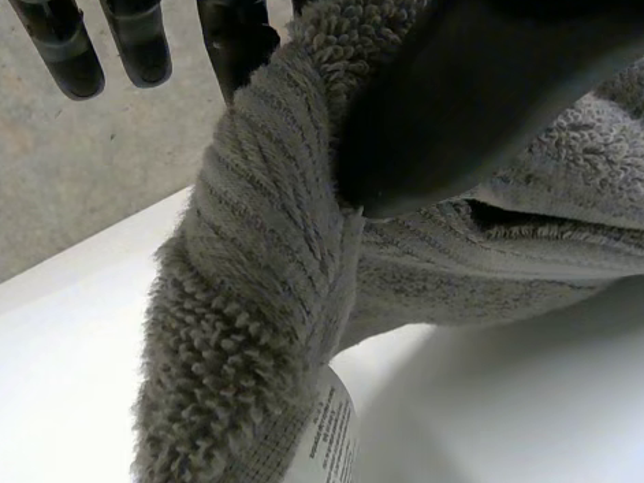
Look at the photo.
Question: Can you tell how far the spot at pixel 73,385 is from the camera, in centimeters? Use a full sentence.
Answer: Along the camera's viewing axis, the spot at pixel 73,385 is 37.6cm out.

Question: Between the spot at pixel 86,428 and the spot at pixel 141,227, which is nearer the lens? Use a full sentence.
Answer: From the camera's viewpoint, the closer of the spot at pixel 141,227 and the spot at pixel 86,428 is the spot at pixel 86,428.

Question: How far is the spot at pixel 155,208 to the spot at pixel 86,428, in centimeters? Use a full sentence.
Answer: The Euclidean distance from the spot at pixel 155,208 to the spot at pixel 86,428 measures 39.8cm.

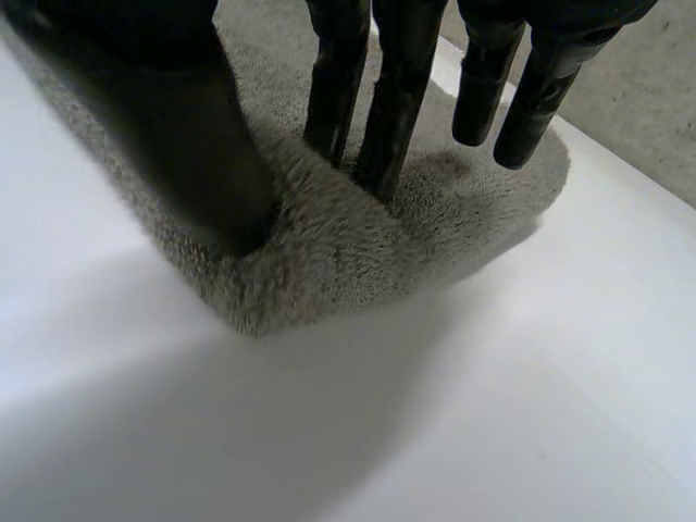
Question: Can you tell how far the bare table at 489,413 is from the camera, in centimeters? Use a full sentence.
Answer: Along the camera's viewing axis, the bare table at 489,413 is 27.8cm out.

Question: Between the spot at pixel 78,277 and the spot at pixel 581,259, which is nearer the lens? Use a full sentence.
Answer: From the camera's viewpoint, the closer of the spot at pixel 581,259 and the spot at pixel 78,277 is the spot at pixel 78,277.

Question: How far is the bare table at 489,413 to the spot at pixel 583,342, in centimeters? Use a full sentence.
Answer: The Euclidean distance from the bare table at 489,413 to the spot at pixel 583,342 measures 11.6cm.

